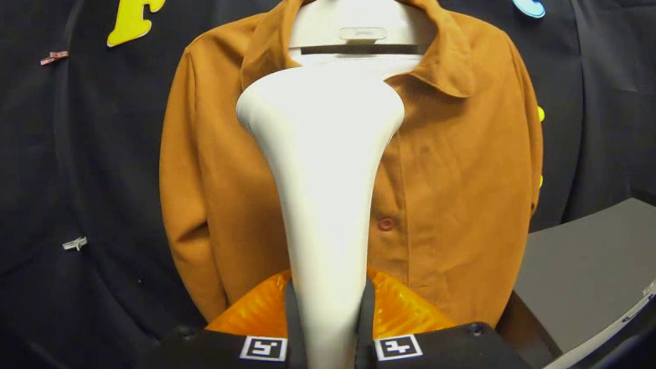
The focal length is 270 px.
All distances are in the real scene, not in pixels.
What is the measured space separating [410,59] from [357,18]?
0.07m

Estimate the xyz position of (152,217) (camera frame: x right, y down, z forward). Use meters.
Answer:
(-0.476, 0.119, 0.634)

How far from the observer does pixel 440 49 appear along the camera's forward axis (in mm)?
207

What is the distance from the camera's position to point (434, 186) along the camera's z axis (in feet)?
0.82

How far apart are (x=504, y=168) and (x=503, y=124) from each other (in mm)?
52

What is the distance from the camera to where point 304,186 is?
104 millimetres

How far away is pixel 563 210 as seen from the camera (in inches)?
29.58

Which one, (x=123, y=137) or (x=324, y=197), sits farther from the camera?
(x=123, y=137)

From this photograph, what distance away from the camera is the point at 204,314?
0.994 ft

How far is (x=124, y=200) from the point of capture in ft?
2.02

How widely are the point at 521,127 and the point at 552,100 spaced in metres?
0.66

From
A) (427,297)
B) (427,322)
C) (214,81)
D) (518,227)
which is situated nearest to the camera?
(427,322)

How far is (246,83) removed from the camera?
22.4cm

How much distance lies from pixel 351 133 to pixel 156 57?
702 millimetres

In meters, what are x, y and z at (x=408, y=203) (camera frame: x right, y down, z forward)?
(0.076, 0.022, 0.254)

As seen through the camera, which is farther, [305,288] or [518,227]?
[518,227]

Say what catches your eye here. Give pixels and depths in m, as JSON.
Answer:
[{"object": "shirt", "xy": [460, 174], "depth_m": 0.248}]

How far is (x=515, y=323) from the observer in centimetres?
25.2
